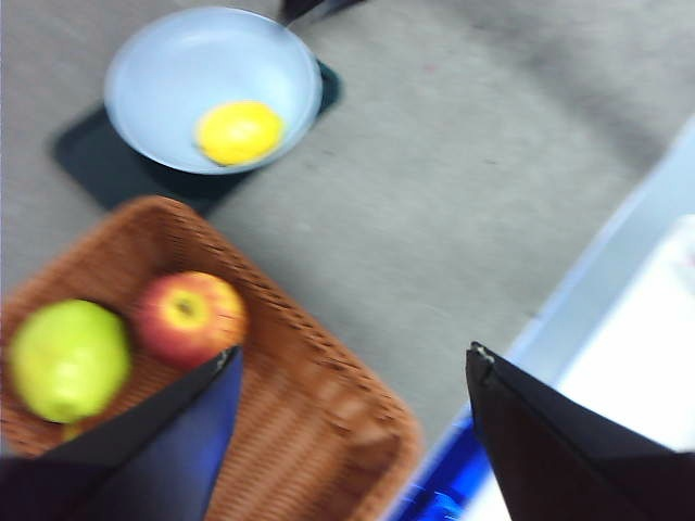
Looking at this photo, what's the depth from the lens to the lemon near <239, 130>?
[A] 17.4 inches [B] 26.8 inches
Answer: [A] 17.4 inches
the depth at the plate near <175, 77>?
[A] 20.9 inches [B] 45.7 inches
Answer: [A] 20.9 inches
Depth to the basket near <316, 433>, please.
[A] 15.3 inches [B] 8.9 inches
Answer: [A] 15.3 inches
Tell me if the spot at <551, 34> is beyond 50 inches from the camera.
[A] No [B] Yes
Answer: [A] No
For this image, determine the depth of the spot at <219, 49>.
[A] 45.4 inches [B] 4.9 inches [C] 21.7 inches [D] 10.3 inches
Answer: [C] 21.7 inches
